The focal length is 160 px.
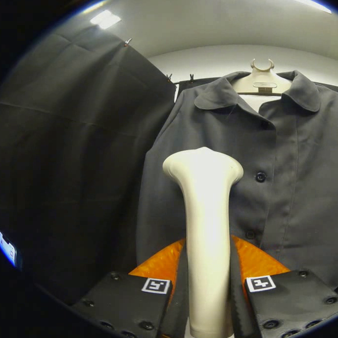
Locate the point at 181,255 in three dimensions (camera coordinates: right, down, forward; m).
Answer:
(0.006, 0.074, 0.105)

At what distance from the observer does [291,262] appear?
0.475 ft

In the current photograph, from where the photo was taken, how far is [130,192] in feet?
2.837

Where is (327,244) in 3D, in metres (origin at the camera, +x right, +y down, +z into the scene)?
(0.220, 0.133, 0.120)

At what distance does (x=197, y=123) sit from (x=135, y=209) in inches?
30.00

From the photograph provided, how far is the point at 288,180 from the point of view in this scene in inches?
7.00

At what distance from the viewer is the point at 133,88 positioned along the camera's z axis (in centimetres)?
81.6

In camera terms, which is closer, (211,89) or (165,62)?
(211,89)

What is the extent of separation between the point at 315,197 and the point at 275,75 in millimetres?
318

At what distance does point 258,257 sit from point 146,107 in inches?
41.47

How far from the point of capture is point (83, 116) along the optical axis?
0.563 meters

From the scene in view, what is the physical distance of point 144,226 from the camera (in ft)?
0.882

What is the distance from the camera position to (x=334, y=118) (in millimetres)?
149

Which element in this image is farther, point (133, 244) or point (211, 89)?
point (133, 244)

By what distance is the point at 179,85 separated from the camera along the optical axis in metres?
1.377

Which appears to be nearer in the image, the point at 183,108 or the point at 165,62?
the point at 183,108

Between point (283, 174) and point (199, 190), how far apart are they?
142mm

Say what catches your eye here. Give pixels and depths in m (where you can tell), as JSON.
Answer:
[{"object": "garment steamer", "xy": [205, 224], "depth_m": 0.115}, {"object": "shirt", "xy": [283, 176], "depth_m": 0.183}, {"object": "pale hanger", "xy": [262, 80]}]
